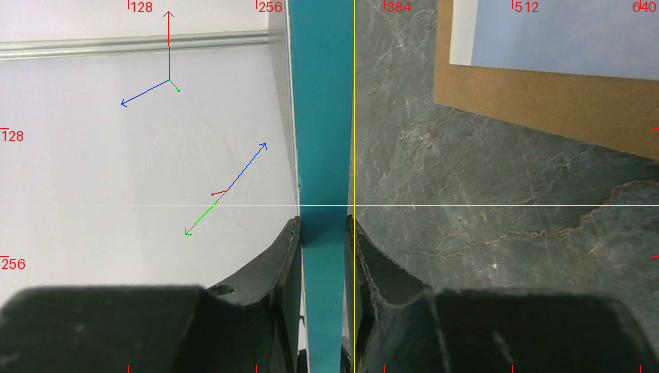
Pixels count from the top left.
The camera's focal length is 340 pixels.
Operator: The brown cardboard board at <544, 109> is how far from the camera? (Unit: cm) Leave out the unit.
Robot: 11.5
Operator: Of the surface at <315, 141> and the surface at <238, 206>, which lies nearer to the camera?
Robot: surface at <315, 141>
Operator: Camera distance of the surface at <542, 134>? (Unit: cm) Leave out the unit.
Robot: 12.4
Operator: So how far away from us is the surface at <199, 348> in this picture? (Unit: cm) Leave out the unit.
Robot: 3.1
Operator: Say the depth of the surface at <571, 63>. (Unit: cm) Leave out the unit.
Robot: 10.3
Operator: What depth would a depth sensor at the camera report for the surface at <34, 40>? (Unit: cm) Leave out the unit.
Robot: 79.6
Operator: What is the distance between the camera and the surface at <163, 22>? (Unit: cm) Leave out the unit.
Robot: 80.9
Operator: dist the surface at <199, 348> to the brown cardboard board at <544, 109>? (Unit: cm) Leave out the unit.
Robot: 12.8
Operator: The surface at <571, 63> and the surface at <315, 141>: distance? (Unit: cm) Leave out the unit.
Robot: 8.4
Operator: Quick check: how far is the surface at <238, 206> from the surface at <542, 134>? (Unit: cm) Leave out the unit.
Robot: 83.5
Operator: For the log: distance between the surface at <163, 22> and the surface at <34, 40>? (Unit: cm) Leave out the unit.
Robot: 30.5
